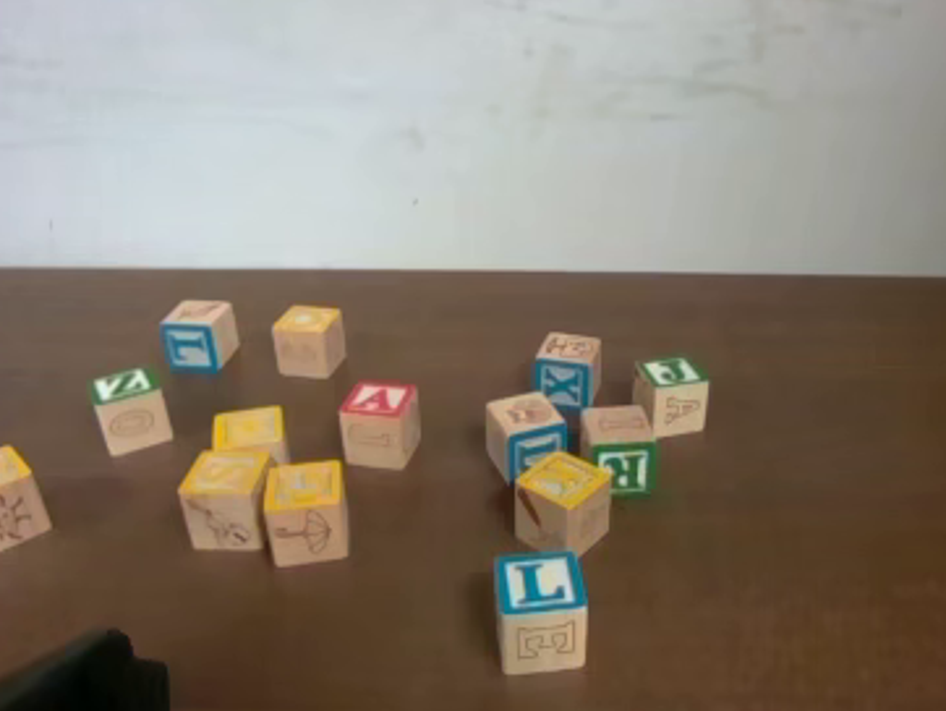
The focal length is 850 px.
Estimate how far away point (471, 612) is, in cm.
33.4
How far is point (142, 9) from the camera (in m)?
0.54
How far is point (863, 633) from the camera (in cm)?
32.6
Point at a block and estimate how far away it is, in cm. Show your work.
Position in the image: (542, 581)
Endpoints: (539, 555), (546, 670)
Apparent size = √((546 − 539)² + (670 − 555)²) = 115 px
Physical size ≈ 4.1 cm
Distance from the camera = focal length × physical size / apparent size = 850 × 4.1 / 115 = 30.3 cm
